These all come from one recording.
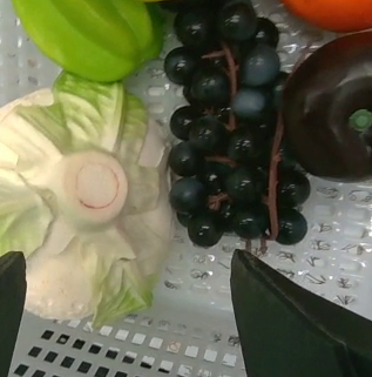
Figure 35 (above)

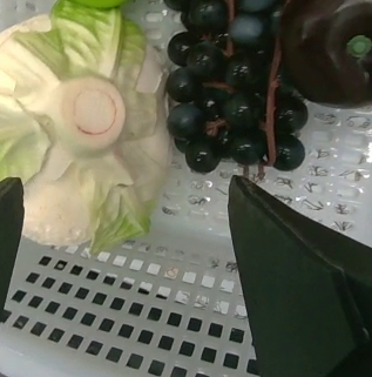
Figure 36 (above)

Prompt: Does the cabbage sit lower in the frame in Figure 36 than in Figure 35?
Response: no

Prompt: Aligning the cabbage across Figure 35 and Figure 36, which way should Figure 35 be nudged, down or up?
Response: up

